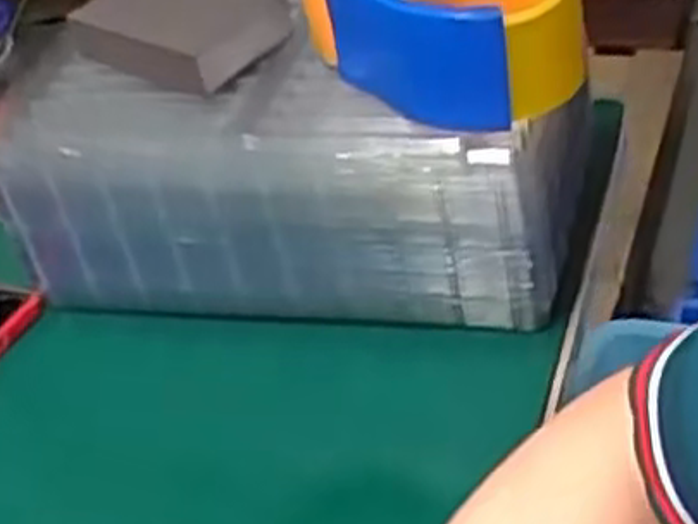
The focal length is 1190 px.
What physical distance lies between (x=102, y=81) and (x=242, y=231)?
118mm

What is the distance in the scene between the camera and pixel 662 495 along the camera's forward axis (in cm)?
34.8

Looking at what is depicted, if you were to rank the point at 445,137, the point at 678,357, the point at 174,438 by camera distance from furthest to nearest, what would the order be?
1. the point at 174,438
2. the point at 445,137
3. the point at 678,357

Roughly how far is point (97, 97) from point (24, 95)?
0.144ft

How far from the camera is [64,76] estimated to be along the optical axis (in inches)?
24.95

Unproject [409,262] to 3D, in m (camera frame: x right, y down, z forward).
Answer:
(0.028, 0.000, 0.555)

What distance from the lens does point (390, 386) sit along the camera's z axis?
0.574m

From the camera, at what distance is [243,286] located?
58.6 cm

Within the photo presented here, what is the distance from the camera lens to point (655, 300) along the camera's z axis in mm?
1714

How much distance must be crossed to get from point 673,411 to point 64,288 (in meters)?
0.372

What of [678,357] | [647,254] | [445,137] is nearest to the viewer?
[678,357]

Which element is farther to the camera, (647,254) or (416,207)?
(647,254)

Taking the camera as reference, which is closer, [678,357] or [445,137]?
[678,357]

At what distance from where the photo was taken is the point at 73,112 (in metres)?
0.594

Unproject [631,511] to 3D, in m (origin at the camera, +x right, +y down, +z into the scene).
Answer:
(0.085, 0.075, 0.360)

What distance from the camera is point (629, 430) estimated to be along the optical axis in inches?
14.40

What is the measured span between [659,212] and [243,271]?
127.6 centimetres

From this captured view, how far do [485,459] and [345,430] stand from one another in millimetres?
67

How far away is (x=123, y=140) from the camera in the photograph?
56.3cm

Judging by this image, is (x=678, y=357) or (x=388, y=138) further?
(x=388, y=138)

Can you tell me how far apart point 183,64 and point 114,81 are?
53mm

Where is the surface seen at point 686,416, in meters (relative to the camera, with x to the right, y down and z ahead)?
(0.096, 0.044, 0.337)

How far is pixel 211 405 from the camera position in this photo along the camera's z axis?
58.1 cm
